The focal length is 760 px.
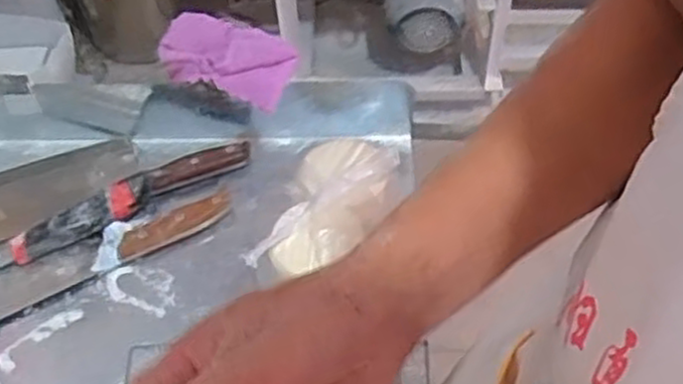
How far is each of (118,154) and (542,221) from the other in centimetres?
60.3

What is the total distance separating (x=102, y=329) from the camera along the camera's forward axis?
73.6cm

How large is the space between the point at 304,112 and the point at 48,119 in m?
0.288

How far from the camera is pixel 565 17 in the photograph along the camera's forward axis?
199.2cm

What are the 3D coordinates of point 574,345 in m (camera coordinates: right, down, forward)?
(0.114, 0.075, 0.360)

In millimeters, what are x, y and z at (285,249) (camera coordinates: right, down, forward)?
(-51, 54, 716)

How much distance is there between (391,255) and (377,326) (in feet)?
0.115

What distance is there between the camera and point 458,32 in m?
2.078

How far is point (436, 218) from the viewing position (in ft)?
1.225

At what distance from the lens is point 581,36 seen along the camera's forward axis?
1.293 feet

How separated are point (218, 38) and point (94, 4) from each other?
1.390m

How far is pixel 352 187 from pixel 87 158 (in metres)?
0.328

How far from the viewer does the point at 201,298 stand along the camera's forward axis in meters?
0.748

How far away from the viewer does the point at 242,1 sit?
246.1cm

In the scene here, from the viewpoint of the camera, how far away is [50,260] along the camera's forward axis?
2.549 feet

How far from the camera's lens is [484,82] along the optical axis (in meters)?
2.002

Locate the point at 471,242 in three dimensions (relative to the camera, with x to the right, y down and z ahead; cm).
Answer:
(6.6, 2.6, 37.6)
